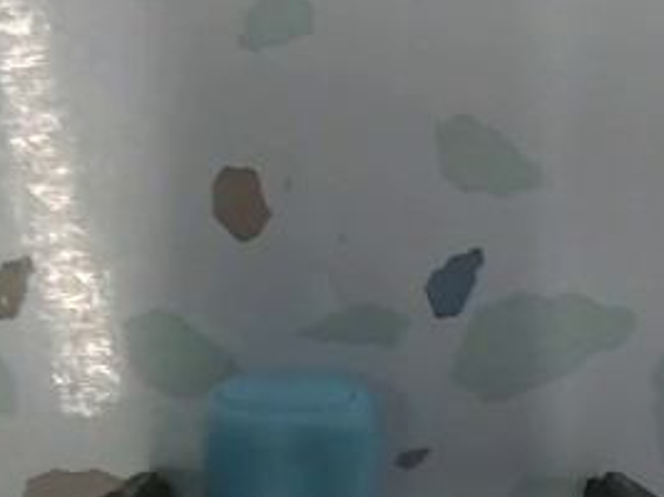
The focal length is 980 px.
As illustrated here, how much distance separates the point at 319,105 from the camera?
0.435 feet

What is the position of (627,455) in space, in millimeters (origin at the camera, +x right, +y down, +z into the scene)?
(46, 32, 146)

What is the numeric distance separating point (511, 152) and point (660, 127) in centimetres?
2.0

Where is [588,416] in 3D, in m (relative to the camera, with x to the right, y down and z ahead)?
(0.039, 0.025, 0.145)

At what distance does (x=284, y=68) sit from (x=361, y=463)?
0.054 m

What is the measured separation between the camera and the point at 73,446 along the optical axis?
14.8 centimetres

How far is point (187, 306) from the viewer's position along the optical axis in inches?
5.57

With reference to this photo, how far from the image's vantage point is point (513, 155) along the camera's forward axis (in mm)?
134

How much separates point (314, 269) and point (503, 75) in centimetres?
3.7

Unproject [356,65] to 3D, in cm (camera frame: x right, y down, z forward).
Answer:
(0.3, -2.3, 13.1)

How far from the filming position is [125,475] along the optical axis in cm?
15.0

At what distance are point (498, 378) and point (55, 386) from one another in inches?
2.58

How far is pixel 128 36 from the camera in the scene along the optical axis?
131mm

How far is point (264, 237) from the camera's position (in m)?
0.138

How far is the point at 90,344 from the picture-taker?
0.143 m

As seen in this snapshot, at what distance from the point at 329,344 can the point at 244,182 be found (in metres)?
0.026

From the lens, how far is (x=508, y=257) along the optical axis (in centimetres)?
13.8
